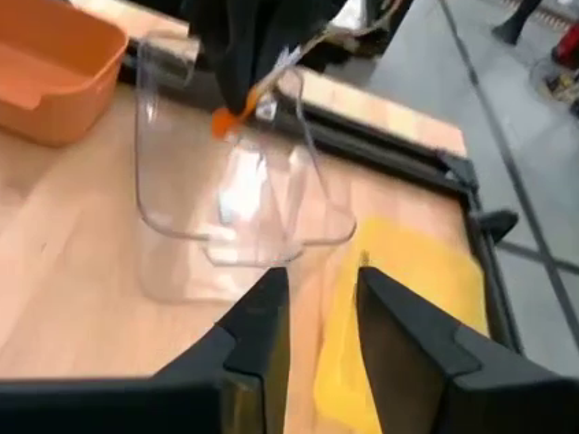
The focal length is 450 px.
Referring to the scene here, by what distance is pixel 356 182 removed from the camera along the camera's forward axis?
56.4cm

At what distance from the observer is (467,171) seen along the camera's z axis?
62.5 cm

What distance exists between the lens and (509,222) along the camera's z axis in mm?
570

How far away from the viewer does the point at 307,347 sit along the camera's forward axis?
388mm

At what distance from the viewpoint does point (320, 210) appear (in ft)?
1.669

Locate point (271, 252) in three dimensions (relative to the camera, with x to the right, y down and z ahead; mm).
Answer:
(-18, 35, 443)

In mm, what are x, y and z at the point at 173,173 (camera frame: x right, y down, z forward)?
(-123, -46, 465)

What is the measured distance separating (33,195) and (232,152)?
21.5 centimetres

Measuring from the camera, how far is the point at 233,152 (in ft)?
1.702

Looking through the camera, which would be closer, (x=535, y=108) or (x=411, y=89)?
(x=411, y=89)

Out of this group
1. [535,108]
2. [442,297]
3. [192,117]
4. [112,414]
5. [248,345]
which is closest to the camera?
[112,414]

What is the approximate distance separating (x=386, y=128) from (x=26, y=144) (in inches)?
18.99

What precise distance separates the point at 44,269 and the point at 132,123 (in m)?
0.206

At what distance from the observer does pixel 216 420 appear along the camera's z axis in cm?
3.5

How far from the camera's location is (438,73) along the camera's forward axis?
307.4 centimetres

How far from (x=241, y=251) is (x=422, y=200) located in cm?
27.6

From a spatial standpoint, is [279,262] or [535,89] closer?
[279,262]

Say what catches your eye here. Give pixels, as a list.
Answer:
- wooden utensil [310, 47]
- clear tray [237, 182]
